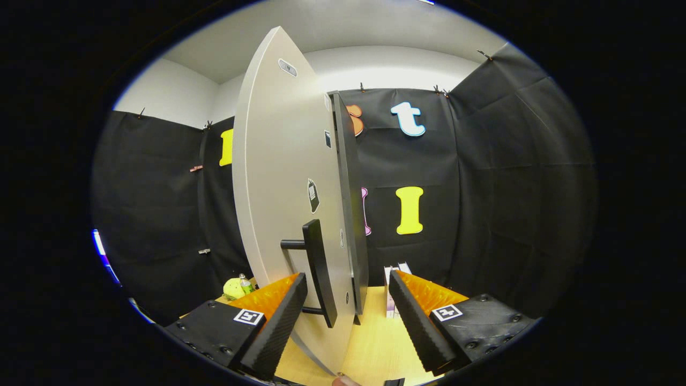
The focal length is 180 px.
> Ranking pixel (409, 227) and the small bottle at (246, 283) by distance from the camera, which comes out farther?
Pixel (409, 227).
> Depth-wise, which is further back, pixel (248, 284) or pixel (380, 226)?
Pixel (380, 226).
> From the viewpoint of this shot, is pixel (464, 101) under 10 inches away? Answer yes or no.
No.
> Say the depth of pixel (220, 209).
37.0 inches.
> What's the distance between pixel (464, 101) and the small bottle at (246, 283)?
63.5 inches.
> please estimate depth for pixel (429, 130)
33.9 inches.
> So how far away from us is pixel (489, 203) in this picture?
26.8 inches.
